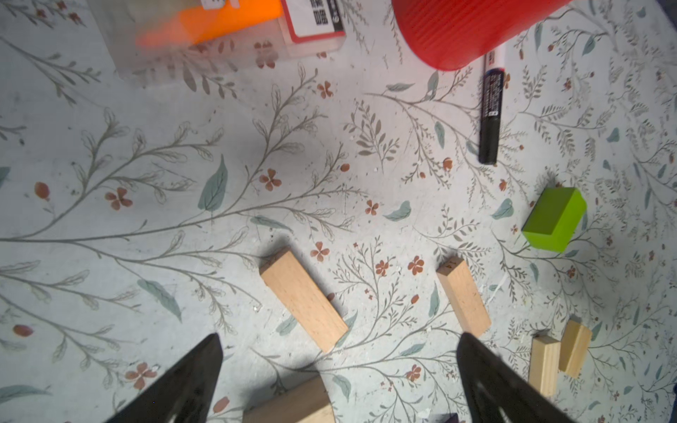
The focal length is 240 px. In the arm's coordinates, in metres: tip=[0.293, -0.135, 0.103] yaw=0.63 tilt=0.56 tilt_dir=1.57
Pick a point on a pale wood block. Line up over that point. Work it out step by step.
Pale wood block: at (302, 406)
Where the gripper would land: (297, 287)
Gap right in the image ≈ 0.002 m
Gap up in the image ≈ -0.078 m
Image right, in the arm's axes = (cos(yaw), sin(yaw)) = (cos(0.63), sin(0.63)) = (0.808, 0.589)
Image up, in the arm's axes = (-sin(yaw), cos(yaw)) = (-0.589, 0.808)
Move = gap right × image right + gap up × image up = 0.002 × (0.808, 0.589) + (-0.078) × (-0.589, 0.808) = (0.048, -0.062) m
New position = tip + move = (0.293, -0.135) + (0.048, -0.062) = (0.341, -0.197) m
Distance to move = √(0.048² + (-0.062)²) = 0.078 m
Lined up to begin with (within 0.02 m)? 0.078 ≥ 0.02, so no
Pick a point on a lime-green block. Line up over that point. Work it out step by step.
Lime-green block: at (548, 230)
Where the gripper would land: (297, 287)
Gap right in the image ≈ 0.258 m
Gap up in the image ≈ 0.030 m
Image right, in the arm's axes = (cos(yaw), sin(yaw)) = (cos(0.63), sin(0.63)) = (0.808, 0.589)
Image up, in the arm's axes = (-sin(yaw), cos(yaw)) = (-0.589, 0.808)
Move = gap right × image right + gap up × image up = 0.258 × (0.808, 0.589) + 0.030 × (-0.589, 0.808) = (0.191, 0.176) m
New position = tip + move = (0.293, -0.135) + (0.191, 0.176) = (0.484, 0.041) m
Distance to move = √(0.191² + 0.176²) = 0.260 m
Lined up to begin with (within 0.02 m)? 0.260 ≥ 0.02, so no
